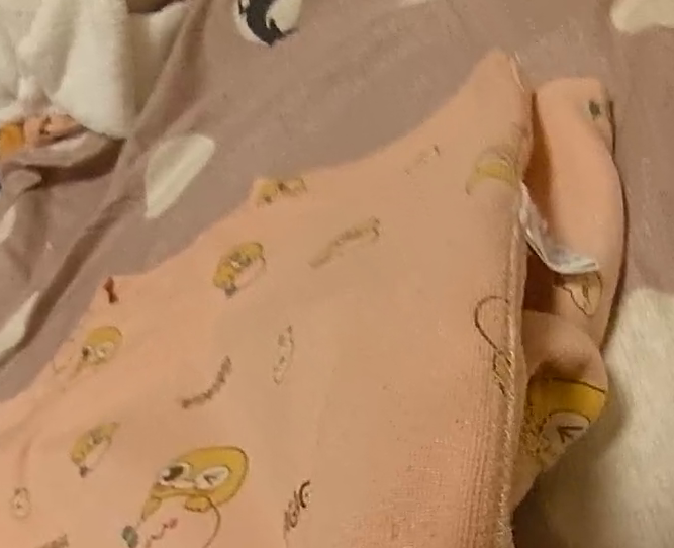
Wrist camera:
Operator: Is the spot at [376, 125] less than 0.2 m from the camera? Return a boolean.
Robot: False
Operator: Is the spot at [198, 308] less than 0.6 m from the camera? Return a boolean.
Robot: True
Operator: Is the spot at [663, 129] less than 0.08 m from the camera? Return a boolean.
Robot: False
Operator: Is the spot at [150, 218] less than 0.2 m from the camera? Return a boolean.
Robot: False
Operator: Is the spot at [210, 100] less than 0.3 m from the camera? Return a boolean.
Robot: False
